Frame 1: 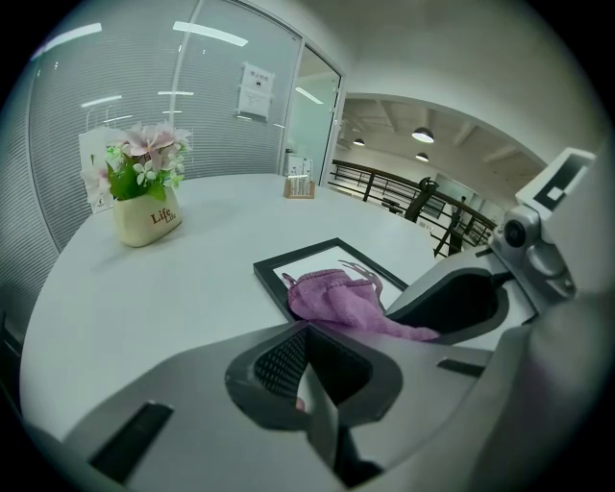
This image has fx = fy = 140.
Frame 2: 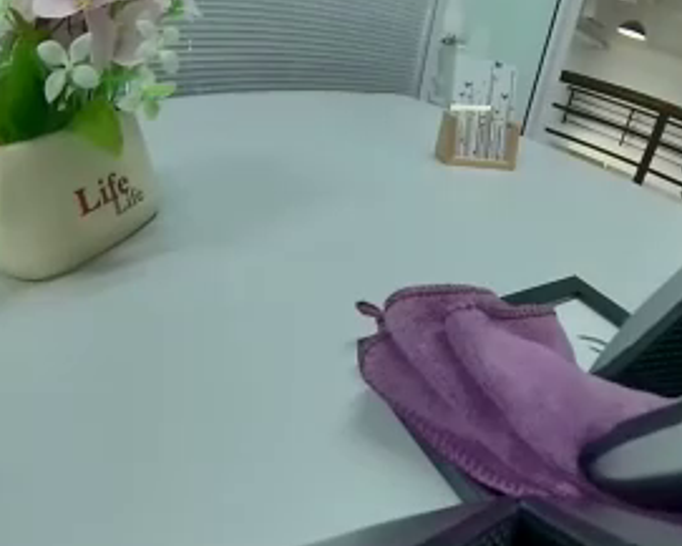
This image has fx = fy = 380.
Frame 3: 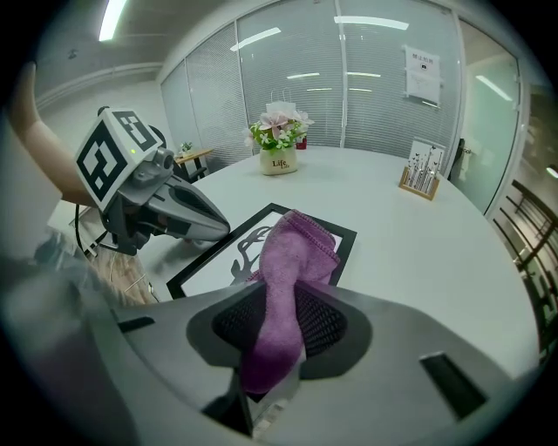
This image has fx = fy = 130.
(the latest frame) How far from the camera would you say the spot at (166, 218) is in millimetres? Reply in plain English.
The depth is 120 mm.
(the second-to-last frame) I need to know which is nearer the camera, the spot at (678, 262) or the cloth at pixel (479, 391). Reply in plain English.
The cloth at pixel (479, 391), it seems.
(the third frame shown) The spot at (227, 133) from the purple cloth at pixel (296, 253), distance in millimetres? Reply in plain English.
Best guess: 2110 mm.
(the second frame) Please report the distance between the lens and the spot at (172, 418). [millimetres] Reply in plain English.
Depth: 149 mm.
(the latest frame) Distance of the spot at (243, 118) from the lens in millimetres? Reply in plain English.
Depth: 1398 mm.
